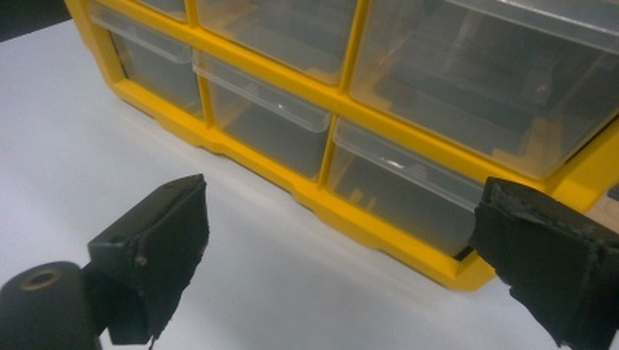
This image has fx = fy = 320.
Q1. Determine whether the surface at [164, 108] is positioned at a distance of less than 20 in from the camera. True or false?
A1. true

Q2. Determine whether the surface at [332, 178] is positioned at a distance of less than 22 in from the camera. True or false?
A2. true

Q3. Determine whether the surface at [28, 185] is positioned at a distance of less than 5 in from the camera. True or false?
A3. false

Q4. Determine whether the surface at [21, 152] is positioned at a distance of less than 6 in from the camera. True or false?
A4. false

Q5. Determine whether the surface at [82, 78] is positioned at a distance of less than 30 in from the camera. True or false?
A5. true

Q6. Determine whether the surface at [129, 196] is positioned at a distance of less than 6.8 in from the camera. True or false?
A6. false

